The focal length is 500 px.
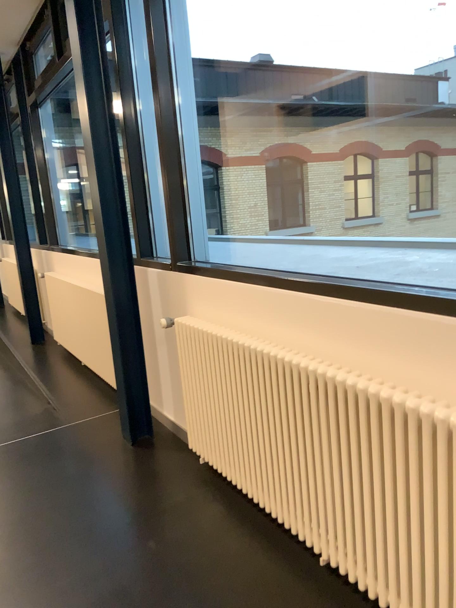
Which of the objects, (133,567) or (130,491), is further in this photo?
(130,491)

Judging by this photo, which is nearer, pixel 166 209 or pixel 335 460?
pixel 335 460

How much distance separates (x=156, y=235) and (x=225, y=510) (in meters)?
1.51

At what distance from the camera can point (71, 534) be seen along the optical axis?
225 cm

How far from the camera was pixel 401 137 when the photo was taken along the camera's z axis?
468cm

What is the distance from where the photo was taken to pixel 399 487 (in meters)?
1.45

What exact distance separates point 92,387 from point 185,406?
1.76 meters

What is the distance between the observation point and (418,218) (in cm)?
475

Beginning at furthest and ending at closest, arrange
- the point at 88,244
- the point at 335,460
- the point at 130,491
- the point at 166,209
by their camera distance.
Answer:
the point at 88,244 → the point at 166,209 → the point at 130,491 → the point at 335,460

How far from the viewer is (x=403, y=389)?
1485 mm

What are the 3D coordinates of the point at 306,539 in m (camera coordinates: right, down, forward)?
(0.30, 0.92, 1.92)

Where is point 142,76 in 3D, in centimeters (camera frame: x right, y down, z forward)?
(-47, -122, 278)

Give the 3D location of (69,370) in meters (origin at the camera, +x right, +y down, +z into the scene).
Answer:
(-1.46, 0.68, 4.64)

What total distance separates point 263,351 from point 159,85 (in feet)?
5.35

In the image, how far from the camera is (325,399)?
1667 millimetres

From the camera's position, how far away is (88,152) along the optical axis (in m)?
2.84

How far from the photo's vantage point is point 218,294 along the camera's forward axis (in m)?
2.42

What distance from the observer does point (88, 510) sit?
7.94 feet

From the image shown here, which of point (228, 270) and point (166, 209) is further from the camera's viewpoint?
point (166, 209)

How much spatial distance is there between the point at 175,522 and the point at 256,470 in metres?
0.46

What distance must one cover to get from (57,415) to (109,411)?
38 cm

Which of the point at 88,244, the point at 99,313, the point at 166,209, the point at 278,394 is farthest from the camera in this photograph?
the point at 88,244

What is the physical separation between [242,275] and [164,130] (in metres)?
1.04
